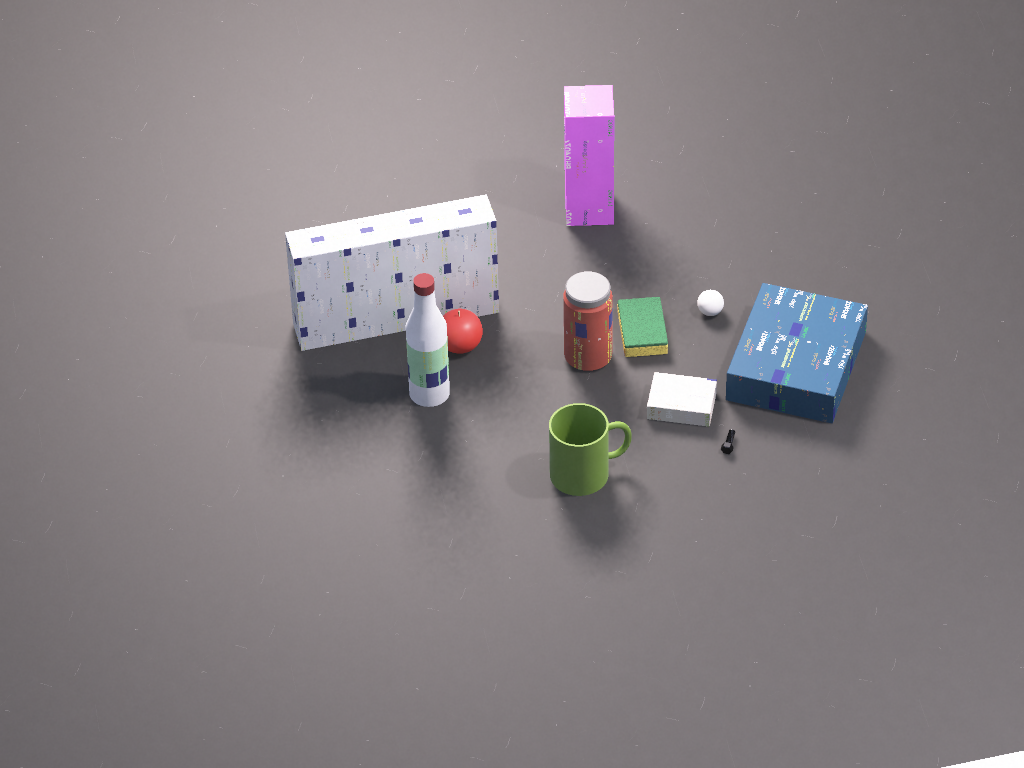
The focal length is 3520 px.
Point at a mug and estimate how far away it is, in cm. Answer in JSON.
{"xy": [582, 448], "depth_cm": 500.7}
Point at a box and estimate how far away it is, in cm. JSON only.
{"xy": [383, 265], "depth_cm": 521.1}
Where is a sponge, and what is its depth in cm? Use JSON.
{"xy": [642, 327], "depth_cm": 527.9}
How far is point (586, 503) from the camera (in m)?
5.067
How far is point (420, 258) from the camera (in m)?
5.220
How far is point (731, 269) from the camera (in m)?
5.399
